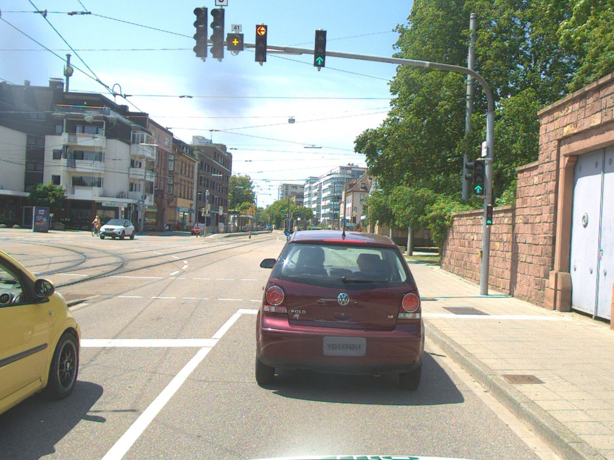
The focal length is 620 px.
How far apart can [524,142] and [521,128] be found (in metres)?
1.56

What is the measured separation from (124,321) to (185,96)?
13.1 metres

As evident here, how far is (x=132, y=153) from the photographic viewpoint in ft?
251

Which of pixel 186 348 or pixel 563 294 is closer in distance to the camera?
pixel 186 348

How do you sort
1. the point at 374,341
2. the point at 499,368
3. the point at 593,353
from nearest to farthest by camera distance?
the point at 374,341
the point at 499,368
the point at 593,353

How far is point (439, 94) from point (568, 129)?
12.5m

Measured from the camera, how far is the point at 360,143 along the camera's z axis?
94.1 ft

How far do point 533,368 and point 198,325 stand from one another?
4.95 metres

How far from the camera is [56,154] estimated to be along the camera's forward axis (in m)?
71.8

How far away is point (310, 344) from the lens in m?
5.43

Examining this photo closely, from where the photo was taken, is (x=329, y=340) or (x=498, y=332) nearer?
(x=329, y=340)

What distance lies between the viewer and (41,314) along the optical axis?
16.2 feet

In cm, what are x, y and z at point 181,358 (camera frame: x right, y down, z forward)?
(-142, 139, 710)

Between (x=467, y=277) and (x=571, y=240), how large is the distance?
24.4 ft

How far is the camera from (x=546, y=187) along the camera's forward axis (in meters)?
12.6

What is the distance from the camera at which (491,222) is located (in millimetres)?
14518

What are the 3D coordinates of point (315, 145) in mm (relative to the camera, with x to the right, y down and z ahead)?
(800, -7609, 58458)

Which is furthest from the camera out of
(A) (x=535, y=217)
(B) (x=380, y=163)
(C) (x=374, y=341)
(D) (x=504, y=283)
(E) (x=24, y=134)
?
(E) (x=24, y=134)

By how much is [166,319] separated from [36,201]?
6206cm

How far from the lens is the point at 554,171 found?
12273 mm

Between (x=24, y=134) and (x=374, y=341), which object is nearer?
(x=374, y=341)

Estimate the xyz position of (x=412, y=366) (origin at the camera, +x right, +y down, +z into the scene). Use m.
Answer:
(0.95, 1.17, 5.54)

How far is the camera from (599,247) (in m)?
10.7
